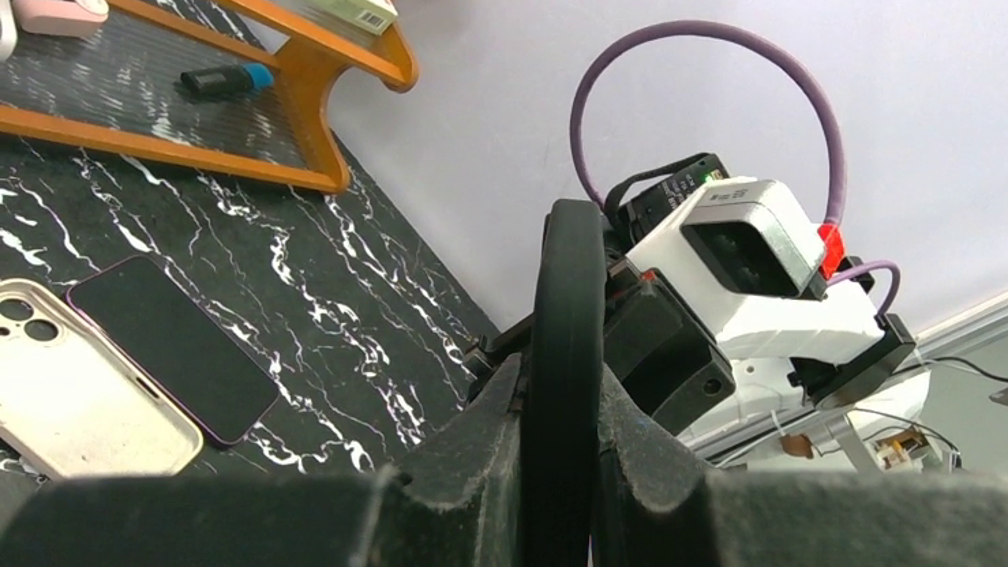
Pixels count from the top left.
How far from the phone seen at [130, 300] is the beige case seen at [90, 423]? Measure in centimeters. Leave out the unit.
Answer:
9.5
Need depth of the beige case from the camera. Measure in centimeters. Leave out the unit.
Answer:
35.1
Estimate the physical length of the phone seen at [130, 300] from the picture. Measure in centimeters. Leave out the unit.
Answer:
14.7
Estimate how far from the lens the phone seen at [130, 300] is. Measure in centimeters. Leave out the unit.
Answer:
40.8
